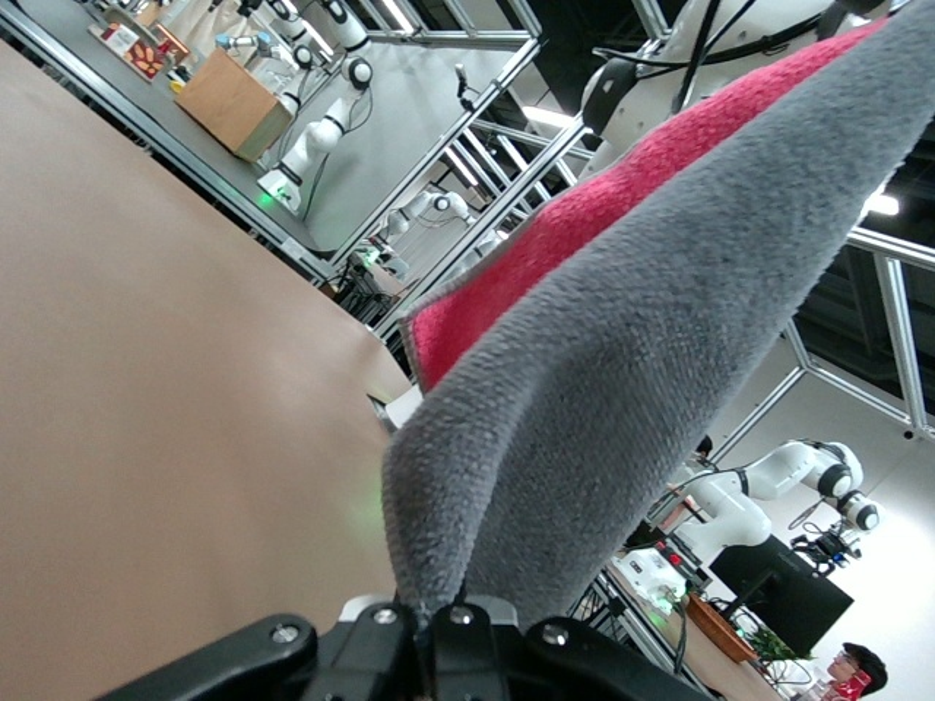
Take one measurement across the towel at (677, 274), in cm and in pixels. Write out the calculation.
Actual span ≈ 18.5 cm
Edges: (414, 608), (865, 38)
Span in pixels = √((865 − 414)² + (608 − 38)²) = 727 px
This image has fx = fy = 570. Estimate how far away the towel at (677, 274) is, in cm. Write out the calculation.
Distance = focal length × actual span / span in pixels = 570 × 18.5 / 727 = 14.5 cm
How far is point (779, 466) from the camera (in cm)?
158.8
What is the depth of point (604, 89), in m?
0.70
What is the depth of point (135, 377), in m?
0.47
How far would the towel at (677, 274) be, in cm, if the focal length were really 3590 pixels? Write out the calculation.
Distance = focal length × actual span / span in pixels = 3590 × 18.5 / 727 = 91.4 cm
